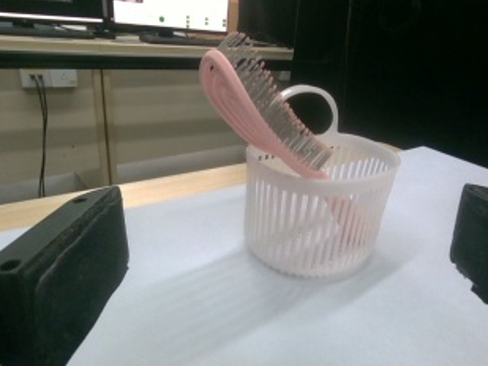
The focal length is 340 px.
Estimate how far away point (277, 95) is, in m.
0.214
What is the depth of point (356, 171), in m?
0.342
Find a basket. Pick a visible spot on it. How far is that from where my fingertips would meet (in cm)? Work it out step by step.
Where the fingertips would meet: pixel (286, 196), depth ≈ 11.2 cm
Basket: pixel (313, 218), depth ≈ 25.1 cm
Ahead = object depth − fingertip depth = 25.1 − 11.2 = 13.9 cm
Right of the fingertips ≈ 3.3 cm
Down from the fingertips ≈ 2.4 cm
Distance = √(ahead² + right² + down²) = √(13.9² + 3.3² + 2.4²) = 14.5 cm
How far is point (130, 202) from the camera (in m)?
0.403
